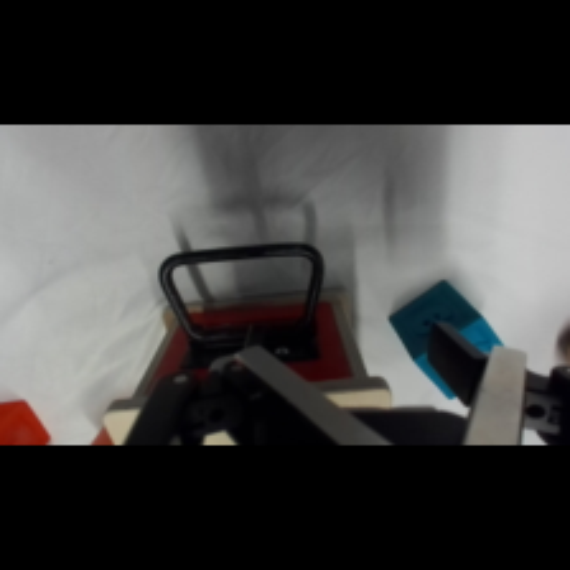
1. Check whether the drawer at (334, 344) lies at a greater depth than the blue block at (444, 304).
no
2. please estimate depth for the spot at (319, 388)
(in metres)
0.16 metres
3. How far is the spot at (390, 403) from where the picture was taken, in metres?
0.15 metres
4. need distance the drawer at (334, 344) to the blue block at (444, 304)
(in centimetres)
10 centimetres
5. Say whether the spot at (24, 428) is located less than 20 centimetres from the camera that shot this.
no
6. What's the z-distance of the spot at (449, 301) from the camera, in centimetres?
23 centimetres
